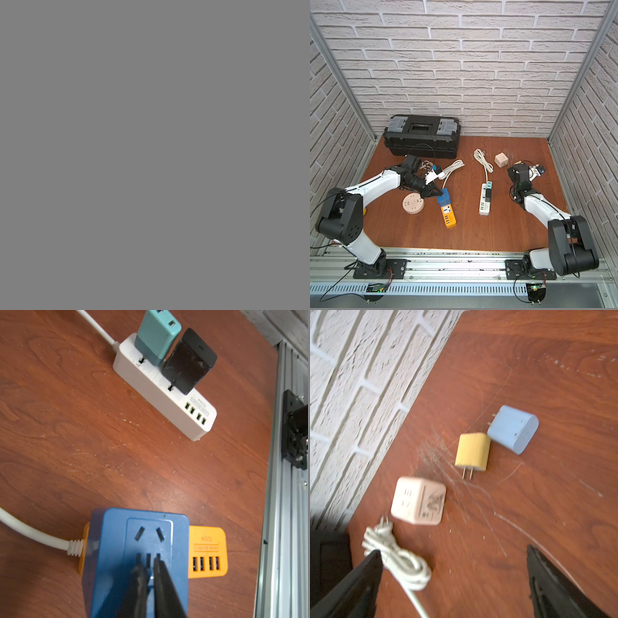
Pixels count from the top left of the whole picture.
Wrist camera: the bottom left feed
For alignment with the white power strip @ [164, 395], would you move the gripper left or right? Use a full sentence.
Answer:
The white power strip @ [164, 395] is positioned to the gripper's right.
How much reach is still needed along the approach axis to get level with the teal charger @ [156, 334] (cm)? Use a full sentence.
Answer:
The forward offset of the teal charger @ [156, 334] from the gripper's fingertips along the gripper's axis is 17.7cm.
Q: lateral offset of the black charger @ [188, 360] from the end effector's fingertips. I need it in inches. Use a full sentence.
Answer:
The lateral move that lines the hand up with the black charger @ [188, 360] is 1.7in to the right.
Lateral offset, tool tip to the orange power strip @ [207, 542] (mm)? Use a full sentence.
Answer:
To be in line with the orange power strip @ [207, 542], the fingertips should slide 61mm to the right.
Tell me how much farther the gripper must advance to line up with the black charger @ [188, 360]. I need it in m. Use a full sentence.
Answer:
The axial distance from the jaws to the black charger @ [188, 360] is 0.167m.
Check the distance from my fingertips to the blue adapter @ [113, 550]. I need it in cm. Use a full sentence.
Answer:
The gap between the jaw tips and the blue adapter @ [113, 550] is about 2.5cm.
